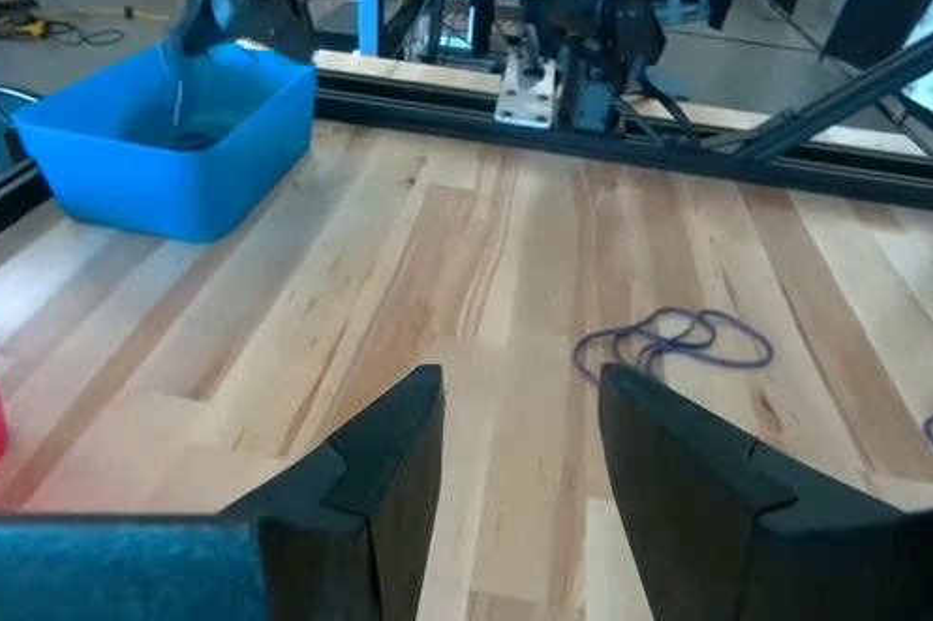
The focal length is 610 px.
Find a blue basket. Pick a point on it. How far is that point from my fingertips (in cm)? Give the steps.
Where the fingertips would meet: at (529, 394), depth ≈ 11.0 cm
Blue basket: at (151, 177), depth ≈ 35.0 cm
Ahead = object depth − fingertip depth = 35.0 − 11.0 = 24.0 cm
Right of the fingertips ≈ -19.7 cm
Down from the fingertips ≈ -8.3 cm
Straight-line distance = √(ahead² + right² + down²) = √(24.0² + (-19.7)² + (-8.3)²) = 32.1 cm
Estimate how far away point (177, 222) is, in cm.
37.2
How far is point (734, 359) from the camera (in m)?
0.346
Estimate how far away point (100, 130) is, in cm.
42.1
